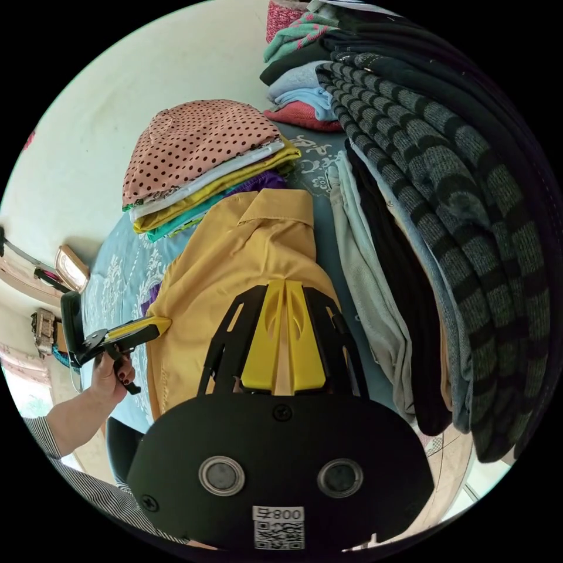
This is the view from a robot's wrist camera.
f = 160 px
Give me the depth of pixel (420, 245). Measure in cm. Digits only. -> 8.2
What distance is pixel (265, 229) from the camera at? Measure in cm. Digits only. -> 15.8
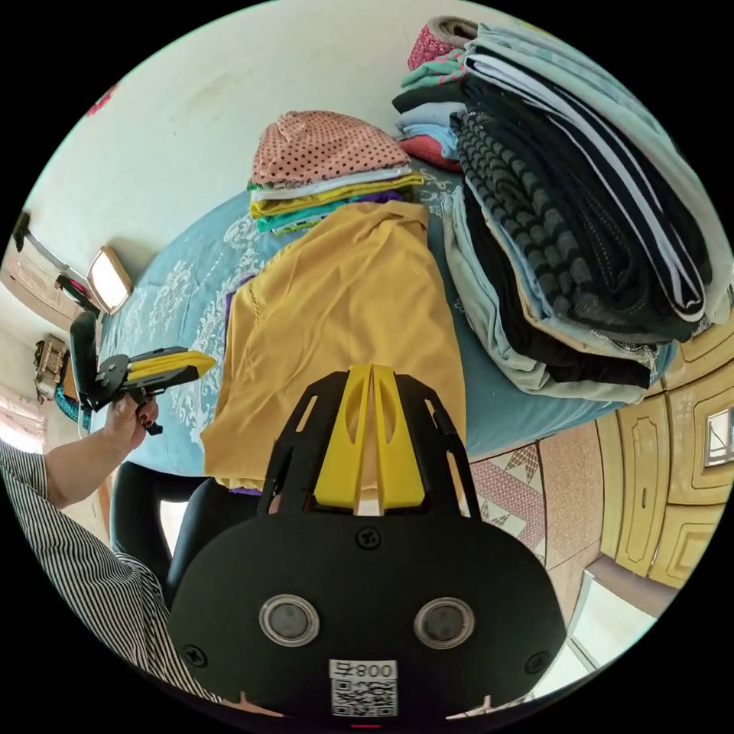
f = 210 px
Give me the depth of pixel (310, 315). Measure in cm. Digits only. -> 24.1
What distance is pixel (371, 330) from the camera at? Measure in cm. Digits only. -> 22.0
